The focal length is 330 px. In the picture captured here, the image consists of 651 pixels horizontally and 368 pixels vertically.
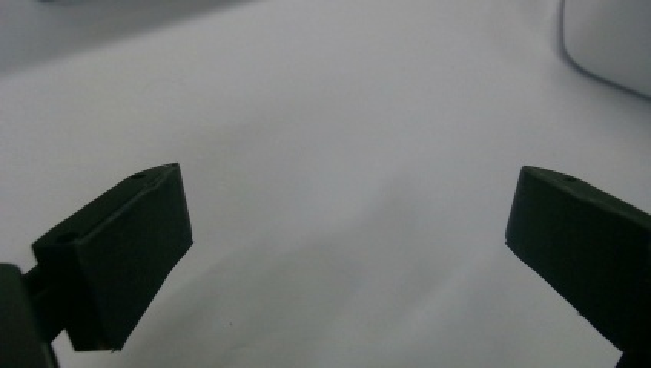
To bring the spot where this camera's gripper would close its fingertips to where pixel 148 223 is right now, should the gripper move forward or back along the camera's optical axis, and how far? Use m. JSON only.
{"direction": "back", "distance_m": 0.038}

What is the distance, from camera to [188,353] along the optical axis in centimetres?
11.0

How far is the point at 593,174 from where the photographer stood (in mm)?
177

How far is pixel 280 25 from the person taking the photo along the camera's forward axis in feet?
0.662

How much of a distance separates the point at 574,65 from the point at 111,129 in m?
0.284

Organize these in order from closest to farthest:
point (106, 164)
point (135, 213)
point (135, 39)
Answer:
point (135, 213)
point (106, 164)
point (135, 39)

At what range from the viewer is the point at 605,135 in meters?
0.194

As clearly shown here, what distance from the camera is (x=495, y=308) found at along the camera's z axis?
0.132 m

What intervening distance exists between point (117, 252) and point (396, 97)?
15.7 cm

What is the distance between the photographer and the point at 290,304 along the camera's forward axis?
0.401ft

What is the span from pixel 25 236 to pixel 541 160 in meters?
0.234

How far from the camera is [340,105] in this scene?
0.176m

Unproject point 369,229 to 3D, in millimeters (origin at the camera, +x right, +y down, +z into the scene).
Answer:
(18, 19, 142)

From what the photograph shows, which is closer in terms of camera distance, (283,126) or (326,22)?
(283,126)

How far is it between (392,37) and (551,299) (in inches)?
6.64

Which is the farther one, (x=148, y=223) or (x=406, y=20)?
(x=406, y=20)

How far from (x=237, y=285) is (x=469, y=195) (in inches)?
4.40

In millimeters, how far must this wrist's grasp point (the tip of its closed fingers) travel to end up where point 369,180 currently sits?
44

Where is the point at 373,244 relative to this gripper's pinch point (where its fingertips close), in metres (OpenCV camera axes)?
(0.010, 0.023, 0.027)

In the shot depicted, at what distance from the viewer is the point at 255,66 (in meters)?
0.181

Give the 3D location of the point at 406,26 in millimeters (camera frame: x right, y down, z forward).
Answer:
(53, -105, 220)

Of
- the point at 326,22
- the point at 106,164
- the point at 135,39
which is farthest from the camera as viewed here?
the point at 326,22

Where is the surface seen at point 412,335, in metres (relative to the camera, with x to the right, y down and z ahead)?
(0.032, 0.056, 0.123)

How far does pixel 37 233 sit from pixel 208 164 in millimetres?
66

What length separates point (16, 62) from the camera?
16.0 centimetres

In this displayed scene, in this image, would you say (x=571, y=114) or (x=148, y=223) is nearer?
(x=148, y=223)

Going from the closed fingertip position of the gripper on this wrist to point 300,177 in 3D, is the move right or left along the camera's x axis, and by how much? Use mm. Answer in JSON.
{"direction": "left", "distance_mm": 21}
